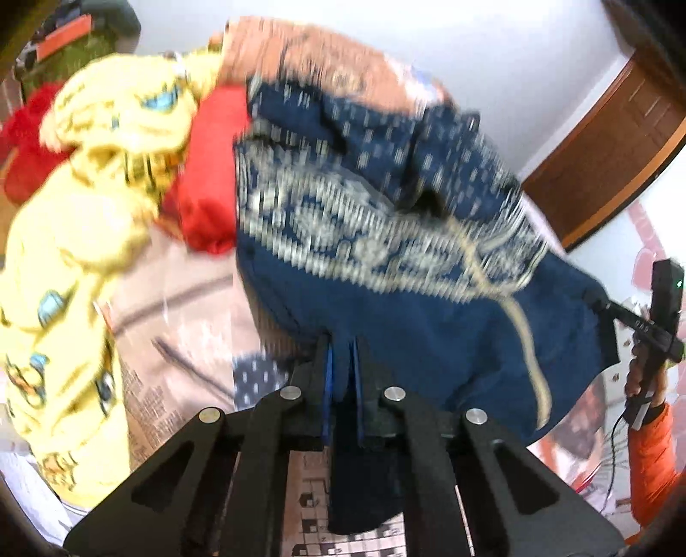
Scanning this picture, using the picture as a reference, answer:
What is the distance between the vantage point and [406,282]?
0.691 ft

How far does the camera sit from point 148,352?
159 millimetres

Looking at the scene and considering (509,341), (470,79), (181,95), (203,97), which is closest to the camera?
(509,341)

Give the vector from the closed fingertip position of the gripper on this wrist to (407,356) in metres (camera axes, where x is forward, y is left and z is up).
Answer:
(0.045, -0.045, -0.021)

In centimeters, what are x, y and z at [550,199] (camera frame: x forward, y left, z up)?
(156.8, -166.2, 62.1)

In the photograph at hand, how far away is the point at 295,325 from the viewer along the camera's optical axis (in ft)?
0.592

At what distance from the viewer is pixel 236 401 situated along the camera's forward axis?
0.530 feet

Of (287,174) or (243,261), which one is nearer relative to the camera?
(243,261)

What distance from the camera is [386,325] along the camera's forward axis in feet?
0.616

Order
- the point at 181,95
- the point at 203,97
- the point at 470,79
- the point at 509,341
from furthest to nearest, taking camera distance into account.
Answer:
the point at 470,79
the point at 203,97
the point at 181,95
the point at 509,341

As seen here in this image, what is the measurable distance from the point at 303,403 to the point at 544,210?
233.2cm

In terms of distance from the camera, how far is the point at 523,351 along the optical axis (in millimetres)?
168

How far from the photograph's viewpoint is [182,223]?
0.194 m

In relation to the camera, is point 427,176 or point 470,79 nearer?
point 427,176

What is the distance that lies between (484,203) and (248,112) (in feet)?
1.093

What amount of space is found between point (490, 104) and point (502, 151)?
1.670ft

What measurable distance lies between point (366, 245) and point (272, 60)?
0.420m

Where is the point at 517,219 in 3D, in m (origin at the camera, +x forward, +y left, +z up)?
(0.351, -0.281, 0.093)

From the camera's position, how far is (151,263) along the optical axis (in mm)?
197

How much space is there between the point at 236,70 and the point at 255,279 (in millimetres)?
396

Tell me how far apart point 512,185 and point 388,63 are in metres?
0.498

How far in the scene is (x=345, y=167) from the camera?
26.6 centimetres

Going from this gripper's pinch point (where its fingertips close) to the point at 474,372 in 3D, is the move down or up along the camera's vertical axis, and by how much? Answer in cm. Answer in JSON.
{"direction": "down", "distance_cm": 3.6}

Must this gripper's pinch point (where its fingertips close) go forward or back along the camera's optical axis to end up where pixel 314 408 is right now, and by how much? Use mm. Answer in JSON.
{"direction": "back", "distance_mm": 57}

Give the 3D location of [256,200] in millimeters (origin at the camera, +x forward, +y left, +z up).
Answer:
(217, 77, 67)

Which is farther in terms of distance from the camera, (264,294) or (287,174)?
(287,174)

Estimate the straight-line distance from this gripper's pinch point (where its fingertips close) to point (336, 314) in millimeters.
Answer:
59
